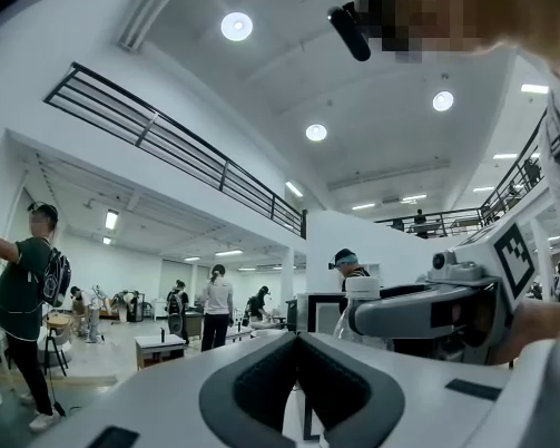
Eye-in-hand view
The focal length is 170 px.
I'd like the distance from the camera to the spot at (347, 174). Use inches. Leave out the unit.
237

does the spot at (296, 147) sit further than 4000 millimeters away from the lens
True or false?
true

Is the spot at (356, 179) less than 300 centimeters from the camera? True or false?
false

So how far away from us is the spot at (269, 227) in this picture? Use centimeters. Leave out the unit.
370

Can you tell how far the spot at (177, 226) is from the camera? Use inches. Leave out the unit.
135

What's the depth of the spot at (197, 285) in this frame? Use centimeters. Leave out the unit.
532

